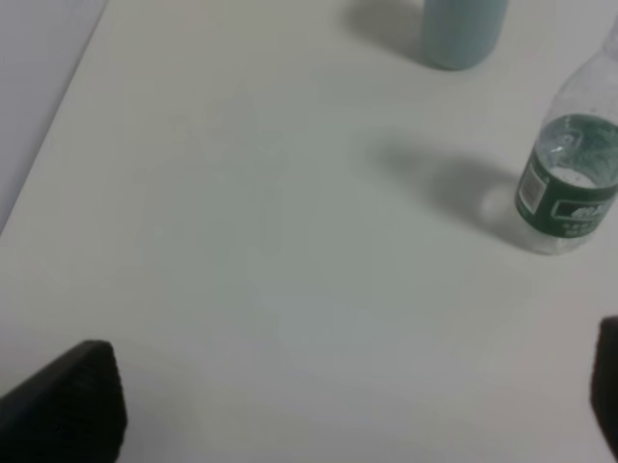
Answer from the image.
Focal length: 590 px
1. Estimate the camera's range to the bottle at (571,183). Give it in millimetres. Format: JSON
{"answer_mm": 325}
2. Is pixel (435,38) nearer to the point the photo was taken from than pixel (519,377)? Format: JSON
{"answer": false}
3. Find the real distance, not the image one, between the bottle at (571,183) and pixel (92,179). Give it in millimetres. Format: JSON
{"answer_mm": 329}
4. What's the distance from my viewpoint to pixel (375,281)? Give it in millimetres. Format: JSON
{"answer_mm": 391}
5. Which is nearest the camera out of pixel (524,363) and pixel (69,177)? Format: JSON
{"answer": "pixel (524,363)"}
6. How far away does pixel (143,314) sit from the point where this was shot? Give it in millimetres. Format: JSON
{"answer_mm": 388}
